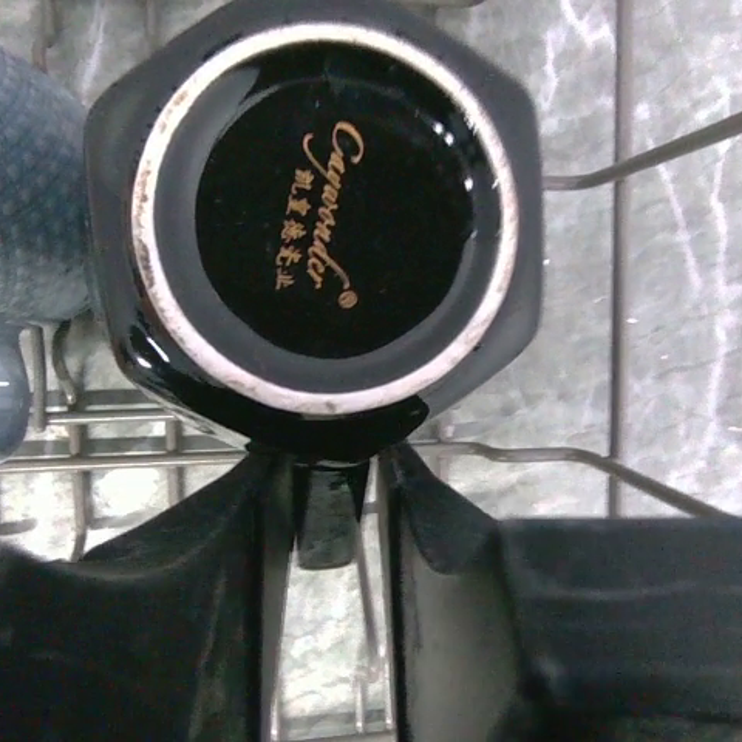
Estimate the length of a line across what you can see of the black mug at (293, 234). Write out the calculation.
Physical span: about 5.6 cm
Opposite edges: (93, 234), (540, 234)
Apparent span = 540 - 93 = 447 px
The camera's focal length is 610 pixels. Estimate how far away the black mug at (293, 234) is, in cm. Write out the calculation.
Depth = focal length * physical span / apparent span = 610 * 5.6 / 447 = 7.6 cm
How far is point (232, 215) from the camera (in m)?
0.077
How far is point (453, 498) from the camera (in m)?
0.097
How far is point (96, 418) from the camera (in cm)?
18.7
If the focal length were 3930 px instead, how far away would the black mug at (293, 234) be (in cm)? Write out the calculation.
Depth = focal length * physical span / apparent span = 3930 * 5.6 / 447 = 49.2 cm
